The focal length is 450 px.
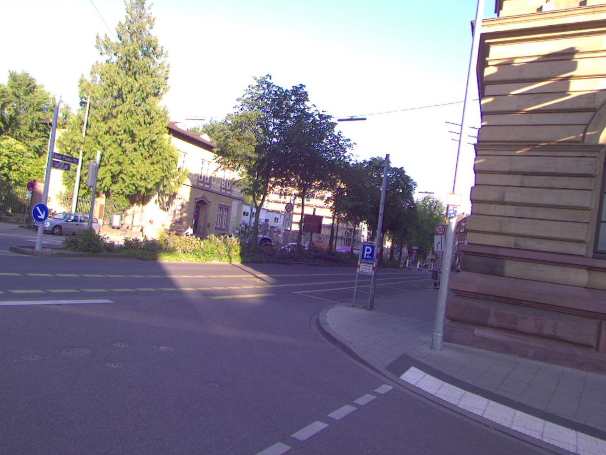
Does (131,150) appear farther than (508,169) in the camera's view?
Yes

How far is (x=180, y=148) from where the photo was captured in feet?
147

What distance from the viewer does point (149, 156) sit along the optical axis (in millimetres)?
39796

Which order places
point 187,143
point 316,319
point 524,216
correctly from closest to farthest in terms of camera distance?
point 524,216 → point 316,319 → point 187,143

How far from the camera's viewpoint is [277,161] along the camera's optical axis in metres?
23.4

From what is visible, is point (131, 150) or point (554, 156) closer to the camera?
point (554, 156)

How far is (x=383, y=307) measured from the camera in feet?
43.1

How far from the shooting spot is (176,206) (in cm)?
4526

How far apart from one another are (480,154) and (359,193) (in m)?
29.3

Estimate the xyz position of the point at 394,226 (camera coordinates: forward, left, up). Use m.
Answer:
(51.88, -10.24, 0.05)

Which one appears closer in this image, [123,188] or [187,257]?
[187,257]

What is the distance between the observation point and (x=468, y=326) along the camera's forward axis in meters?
8.47

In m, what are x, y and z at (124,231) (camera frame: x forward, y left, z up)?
(38.83, 15.63, -0.36)

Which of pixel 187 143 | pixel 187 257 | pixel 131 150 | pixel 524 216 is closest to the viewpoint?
pixel 524 216

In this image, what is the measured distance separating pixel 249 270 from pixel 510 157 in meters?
13.9

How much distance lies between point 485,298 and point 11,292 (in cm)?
843

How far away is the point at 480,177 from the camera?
8684 millimetres

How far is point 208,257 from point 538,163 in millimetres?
15292

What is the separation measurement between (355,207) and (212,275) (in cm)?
2753

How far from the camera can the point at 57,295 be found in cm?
786

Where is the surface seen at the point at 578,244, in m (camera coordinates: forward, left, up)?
(7.86, -4.61, -0.29)

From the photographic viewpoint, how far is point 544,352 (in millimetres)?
7746

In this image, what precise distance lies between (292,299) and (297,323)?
3306 millimetres
